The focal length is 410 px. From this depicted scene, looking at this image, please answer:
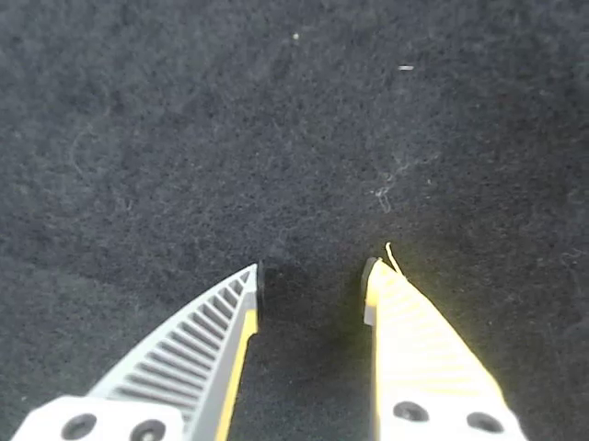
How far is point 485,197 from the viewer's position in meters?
0.13

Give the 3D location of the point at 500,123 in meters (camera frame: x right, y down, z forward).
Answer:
(0.059, -0.028, 0.119)

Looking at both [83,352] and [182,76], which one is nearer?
[182,76]

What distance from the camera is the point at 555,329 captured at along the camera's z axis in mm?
139

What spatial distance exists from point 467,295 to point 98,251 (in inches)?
4.80

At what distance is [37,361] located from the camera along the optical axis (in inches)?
5.92

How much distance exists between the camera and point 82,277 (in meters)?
0.14

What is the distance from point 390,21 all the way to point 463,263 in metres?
0.08

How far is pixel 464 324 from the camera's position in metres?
0.14

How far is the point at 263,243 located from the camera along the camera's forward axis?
0.13 meters

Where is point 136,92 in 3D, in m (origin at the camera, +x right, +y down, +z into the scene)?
(-0.045, -0.037, 0.120)

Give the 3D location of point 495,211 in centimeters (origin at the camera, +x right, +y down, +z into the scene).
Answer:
(6.2, -0.3, 12.8)

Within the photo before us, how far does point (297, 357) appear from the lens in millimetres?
148

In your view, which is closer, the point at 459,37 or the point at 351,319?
the point at 459,37

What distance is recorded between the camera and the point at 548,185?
0.409 ft

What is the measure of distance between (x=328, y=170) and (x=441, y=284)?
0.05 metres

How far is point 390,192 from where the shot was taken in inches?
5.00

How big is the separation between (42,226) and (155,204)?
3.8 centimetres

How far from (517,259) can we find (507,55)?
0.06m

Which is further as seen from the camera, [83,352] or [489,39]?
[83,352]

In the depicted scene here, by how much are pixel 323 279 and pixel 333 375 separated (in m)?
0.04
